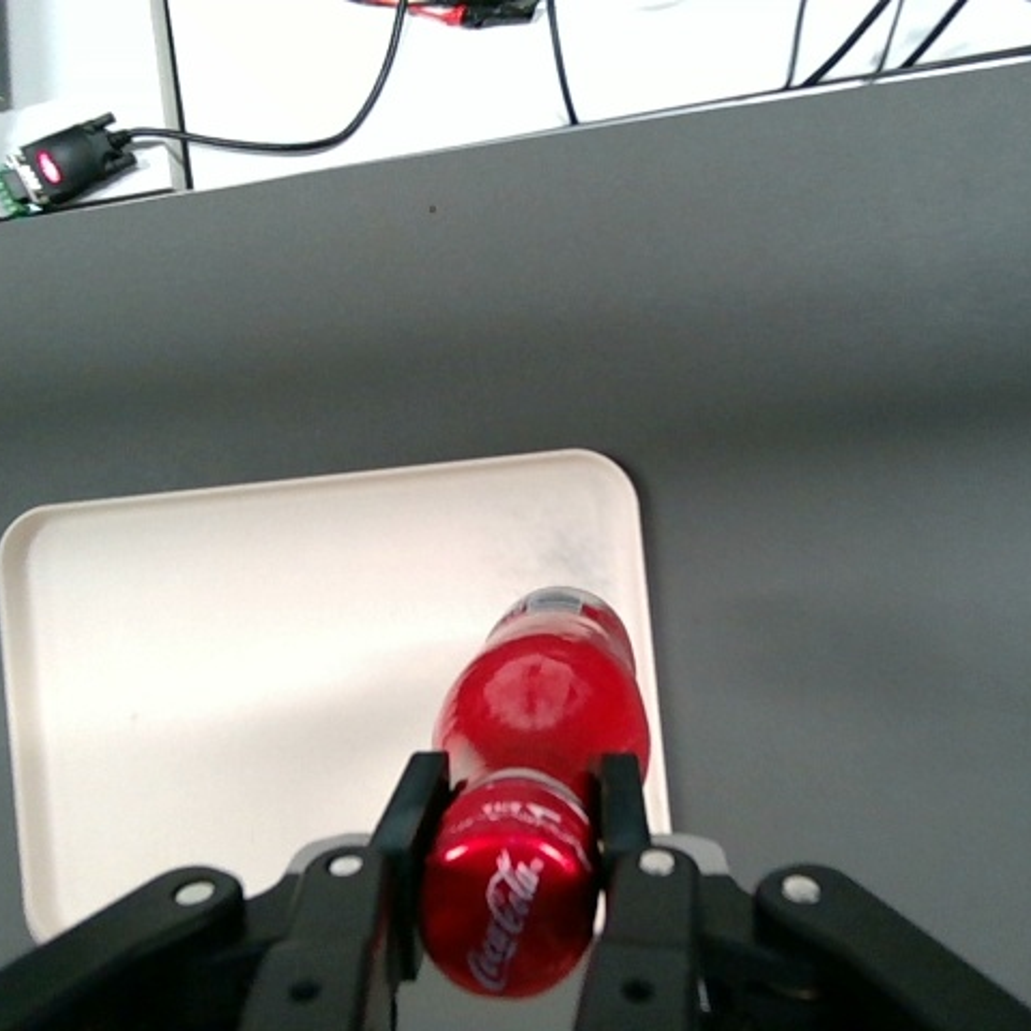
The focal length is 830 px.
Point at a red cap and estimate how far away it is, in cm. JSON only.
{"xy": [507, 896], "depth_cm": 10.8}
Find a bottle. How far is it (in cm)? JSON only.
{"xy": [546, 699], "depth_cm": 15.8}
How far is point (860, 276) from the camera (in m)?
0.451
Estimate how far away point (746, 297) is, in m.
0.455
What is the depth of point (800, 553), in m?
0.450
